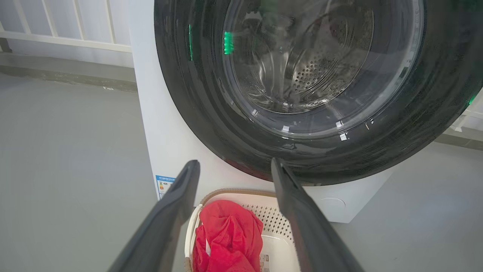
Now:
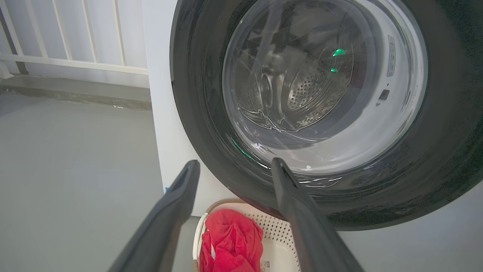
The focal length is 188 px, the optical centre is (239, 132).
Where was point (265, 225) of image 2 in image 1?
[265, 216]
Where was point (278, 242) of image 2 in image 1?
[278, 234]
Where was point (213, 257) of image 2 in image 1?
[208, 253]
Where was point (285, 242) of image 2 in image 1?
[285, 235]
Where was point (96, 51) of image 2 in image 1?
[83, 27]
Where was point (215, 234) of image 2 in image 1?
[210, 227]
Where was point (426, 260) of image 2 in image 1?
[430, 254]
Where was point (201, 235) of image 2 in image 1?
[195, 230]
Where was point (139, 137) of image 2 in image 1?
[130, 121]
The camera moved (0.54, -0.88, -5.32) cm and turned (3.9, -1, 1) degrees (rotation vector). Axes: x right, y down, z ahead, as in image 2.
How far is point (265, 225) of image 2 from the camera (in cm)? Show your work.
Same point in image 1: (265, 216)
Lens distortion: small
Without the rotation = (265, 216) rotated by (-3.9, 1, -1) degrees = (271, 232)
Disparity in y = 232 - 225 = 7 px, too small to triangulate
Depth ≈ 51.5 cm
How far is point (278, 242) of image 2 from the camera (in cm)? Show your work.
Same point in image 1: (278, 234)
Lens distortion: small
Without the rotation = (278, 234) rotated by (-3.9, 1, -1) degrees = (285, 251)
Disparity in y = 251 - 242 = 9 px, too small to triangulate
Depth ≈ 52.4 cm
